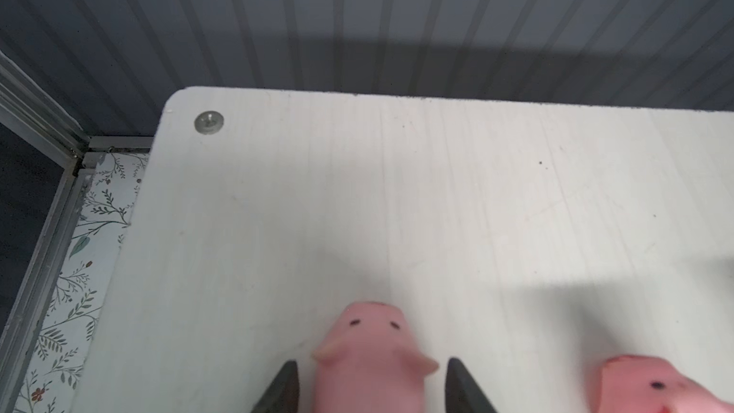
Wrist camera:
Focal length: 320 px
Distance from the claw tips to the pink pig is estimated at 0.018 m.
